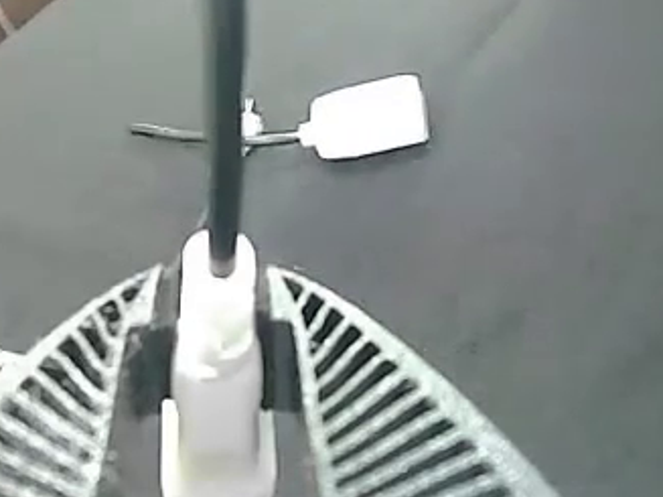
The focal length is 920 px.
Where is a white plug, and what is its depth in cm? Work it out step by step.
Location: (219, 433)
Edge pixels: (171, 375), (262, 375)
Apparent span = 262 - 171 = 91 px
Actual span ~ 1.2 cm
Depth = focal length * actual span / apparent span = 920 * 1.2 / 91 = 12.1 cm
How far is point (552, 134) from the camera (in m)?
0.396
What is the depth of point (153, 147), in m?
0.529
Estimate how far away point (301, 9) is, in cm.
60.1
